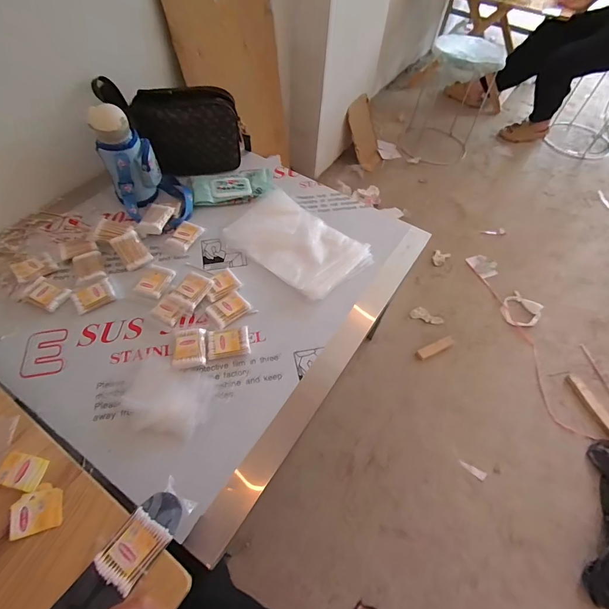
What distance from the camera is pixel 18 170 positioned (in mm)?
856

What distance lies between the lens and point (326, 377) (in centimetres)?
64.0

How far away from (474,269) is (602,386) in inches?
22.38

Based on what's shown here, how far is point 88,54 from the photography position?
888 millimetres

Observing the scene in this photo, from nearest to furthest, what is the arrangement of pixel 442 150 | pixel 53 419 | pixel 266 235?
pixel 53 419 < pixel 266 235 < pixel 442 150

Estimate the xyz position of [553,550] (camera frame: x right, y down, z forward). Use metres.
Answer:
(0.615, 0.610, 0.897)

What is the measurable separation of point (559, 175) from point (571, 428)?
1.359 metres

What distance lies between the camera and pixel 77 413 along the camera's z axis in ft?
1.845

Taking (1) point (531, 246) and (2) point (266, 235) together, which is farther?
(1) point (531, 246)

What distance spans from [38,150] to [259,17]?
2.344 feet

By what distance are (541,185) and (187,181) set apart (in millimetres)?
1724

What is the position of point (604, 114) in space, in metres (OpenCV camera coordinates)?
(1.701, -1.077, 2.160)

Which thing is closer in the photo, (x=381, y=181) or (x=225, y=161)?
(x=225, y=161)

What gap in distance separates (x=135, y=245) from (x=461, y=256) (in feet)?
4.091

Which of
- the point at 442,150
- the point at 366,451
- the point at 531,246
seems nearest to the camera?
the point at 366,451

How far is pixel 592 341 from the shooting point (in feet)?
4.328

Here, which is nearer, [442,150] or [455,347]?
[455,347]

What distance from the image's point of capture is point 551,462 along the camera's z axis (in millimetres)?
1016

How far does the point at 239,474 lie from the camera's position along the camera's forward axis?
52.7 centimetres

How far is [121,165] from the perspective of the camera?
2.372 feet

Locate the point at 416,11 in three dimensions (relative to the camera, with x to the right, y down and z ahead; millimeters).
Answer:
(637, -1666, 2145)

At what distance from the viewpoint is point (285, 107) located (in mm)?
1422

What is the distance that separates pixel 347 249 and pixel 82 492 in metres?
0.638
